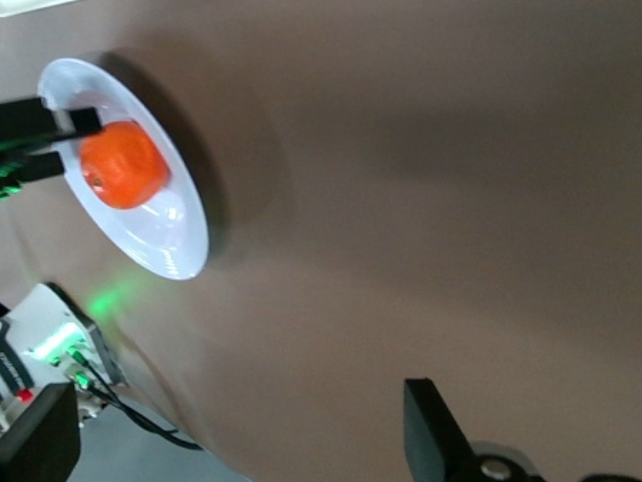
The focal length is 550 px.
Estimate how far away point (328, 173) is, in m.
0.36
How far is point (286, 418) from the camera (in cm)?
59.8
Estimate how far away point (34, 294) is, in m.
0.95
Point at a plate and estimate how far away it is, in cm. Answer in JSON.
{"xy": [163, 233], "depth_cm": 51.3}
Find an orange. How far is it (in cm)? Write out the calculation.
Location: (124, 168)
Opposite edges: (100, 133), (144, 200)
Span in the image = √((144 − 100)² + (200 − 133)²) = 80 px
Actual span ≈ 6.5 cm
Depth = focal length × actual span / span in the image = 550 × 6.5 / 80 = 44.7 cm
